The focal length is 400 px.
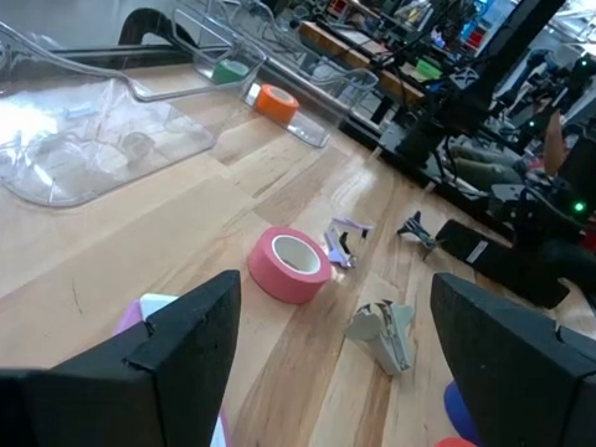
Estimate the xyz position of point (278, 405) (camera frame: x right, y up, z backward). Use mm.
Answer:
(-11, -108, -238)

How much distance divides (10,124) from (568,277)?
0.564 meters

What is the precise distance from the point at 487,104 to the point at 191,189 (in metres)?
0.487

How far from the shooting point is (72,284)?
0.775 ft

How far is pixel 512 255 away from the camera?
0.501 m

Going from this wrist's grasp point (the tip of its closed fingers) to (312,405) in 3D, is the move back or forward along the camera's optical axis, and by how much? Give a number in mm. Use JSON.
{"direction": "forward", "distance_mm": 139}

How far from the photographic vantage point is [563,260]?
44.0cm

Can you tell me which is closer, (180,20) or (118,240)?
(118,240)

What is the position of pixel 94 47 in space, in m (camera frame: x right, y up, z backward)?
(-0.237, 0.205, -0.469)

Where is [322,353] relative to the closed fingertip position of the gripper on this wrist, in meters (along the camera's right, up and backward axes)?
(0.006, -0.073, -0.177)

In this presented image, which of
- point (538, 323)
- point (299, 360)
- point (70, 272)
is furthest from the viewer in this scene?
point (299, 360)

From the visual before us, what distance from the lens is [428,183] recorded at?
0.696 meters

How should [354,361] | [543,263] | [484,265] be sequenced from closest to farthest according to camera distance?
[354,361] < [543,263] < [484,265]

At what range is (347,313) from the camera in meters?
0.333

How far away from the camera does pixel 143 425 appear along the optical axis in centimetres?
5.4

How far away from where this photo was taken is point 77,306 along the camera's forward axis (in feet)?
0.747

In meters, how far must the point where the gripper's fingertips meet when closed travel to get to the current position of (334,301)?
0.234

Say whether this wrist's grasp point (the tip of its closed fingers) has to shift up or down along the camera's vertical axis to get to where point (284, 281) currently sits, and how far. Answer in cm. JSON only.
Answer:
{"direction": "down", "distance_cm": 2.3}

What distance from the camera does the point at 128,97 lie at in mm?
271

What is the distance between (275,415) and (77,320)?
123 millimetres

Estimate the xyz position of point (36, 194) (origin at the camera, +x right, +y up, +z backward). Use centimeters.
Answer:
(-17.9, 2.0, -27.6)

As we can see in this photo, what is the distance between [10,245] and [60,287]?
0.041m

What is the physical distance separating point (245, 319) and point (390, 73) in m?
1.795

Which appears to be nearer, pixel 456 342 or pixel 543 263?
pixel 456 342

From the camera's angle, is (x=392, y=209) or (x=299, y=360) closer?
(x=299, y=360)

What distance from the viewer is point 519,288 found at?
513 mm

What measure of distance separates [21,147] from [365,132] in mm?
548
